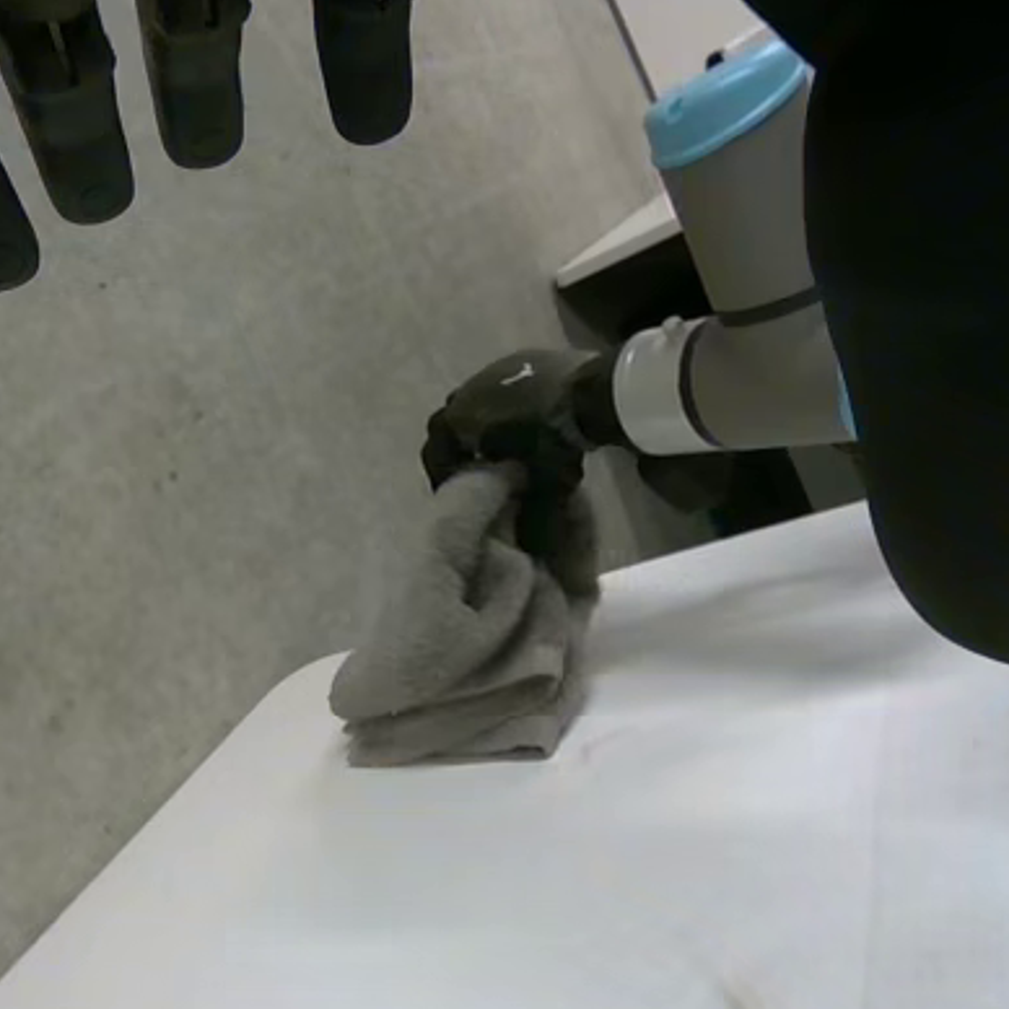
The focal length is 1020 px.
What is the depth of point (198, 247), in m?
1.018
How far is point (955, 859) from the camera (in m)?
0.358
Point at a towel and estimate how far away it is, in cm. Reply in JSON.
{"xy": [462, 670], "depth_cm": 59.5}
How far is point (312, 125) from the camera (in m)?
1.246
